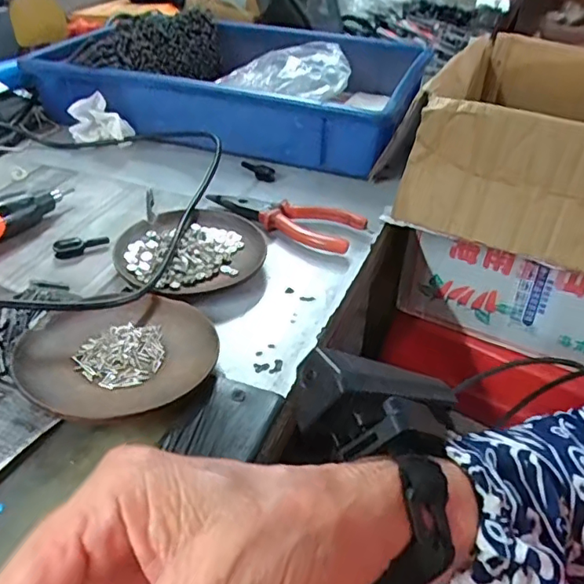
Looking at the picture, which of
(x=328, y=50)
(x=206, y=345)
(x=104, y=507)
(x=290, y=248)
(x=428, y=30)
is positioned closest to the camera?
(x=104, y=507)

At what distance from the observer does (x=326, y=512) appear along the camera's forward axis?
0.171 meters

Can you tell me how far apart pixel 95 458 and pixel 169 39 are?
0.556 metres

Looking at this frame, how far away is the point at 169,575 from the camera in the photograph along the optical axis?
15.0 centimetres

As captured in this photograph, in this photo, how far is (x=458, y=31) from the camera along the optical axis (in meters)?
1.028

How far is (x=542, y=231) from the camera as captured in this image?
1.424 ft

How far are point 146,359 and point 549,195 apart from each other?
328 millimetres

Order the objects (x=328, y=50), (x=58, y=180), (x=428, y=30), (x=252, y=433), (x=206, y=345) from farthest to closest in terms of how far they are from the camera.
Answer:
(x=428, y=30)
(x=328, y=50)
(x=58, y=180)
(x=206, y=345)
(x=252, y=433)

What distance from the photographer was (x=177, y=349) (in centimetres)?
34.7

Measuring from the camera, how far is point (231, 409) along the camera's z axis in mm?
309

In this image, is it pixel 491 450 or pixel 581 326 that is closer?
pixel 491 450

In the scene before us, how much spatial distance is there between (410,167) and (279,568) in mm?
394

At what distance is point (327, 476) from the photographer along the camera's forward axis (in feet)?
0.611

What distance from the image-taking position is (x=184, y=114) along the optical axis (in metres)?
0.596

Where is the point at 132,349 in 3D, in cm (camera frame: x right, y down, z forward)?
(-10.0, 3.6, 34.6)

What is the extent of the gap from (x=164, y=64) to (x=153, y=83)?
0.107 meters

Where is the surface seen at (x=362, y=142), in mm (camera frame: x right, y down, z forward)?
(69, -147, 545)

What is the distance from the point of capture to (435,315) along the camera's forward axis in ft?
1.961

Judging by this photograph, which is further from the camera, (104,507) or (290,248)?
(290,248)

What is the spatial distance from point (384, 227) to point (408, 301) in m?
0.135

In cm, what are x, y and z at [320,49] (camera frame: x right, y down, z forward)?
(3.7, -31.4, 71.8)

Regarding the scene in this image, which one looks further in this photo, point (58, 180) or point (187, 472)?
point (58, 180)

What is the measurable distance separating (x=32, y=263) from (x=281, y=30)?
51.5cm
